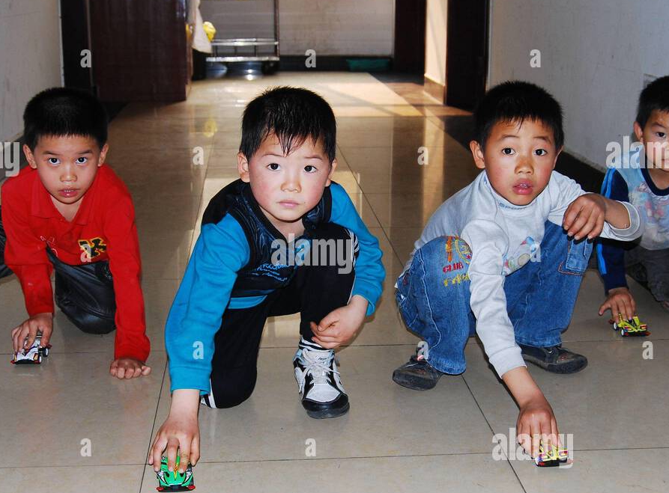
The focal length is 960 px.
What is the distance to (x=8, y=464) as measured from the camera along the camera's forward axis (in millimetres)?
1579

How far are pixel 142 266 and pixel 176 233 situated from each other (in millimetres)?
359

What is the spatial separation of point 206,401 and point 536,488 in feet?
2.09

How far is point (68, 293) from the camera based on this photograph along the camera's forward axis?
2214 millimetres

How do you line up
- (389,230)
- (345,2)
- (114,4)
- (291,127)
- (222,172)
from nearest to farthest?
1. (291,127)
2. (389,230)
3. (222,172)
4. (114,4)
5. (345,2)

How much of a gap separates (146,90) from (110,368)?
15.5 ft

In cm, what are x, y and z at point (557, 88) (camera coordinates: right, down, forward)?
(95, -67, 416)

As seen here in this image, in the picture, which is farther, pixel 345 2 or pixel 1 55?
pixel 345 2

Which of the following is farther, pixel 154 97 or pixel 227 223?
pixel 154 97

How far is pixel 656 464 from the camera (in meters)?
1.60

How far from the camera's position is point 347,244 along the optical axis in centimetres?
176

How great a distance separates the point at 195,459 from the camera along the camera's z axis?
1.43 metres

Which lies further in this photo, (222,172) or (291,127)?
(222,172)

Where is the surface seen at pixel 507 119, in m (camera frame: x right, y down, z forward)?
(0.31, -0.23, 1.73)

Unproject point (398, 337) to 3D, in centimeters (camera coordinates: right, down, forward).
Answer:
(15, 21, 220)

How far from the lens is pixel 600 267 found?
2.40 metres

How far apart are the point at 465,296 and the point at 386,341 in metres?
0.42

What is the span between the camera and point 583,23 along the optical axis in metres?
3.78

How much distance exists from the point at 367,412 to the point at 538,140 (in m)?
0.59

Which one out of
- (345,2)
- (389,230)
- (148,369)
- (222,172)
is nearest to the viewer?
(148,369)

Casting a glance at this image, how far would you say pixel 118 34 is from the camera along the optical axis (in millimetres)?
6325

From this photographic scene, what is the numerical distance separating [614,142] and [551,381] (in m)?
1.70

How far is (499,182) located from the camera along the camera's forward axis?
1.78 metres
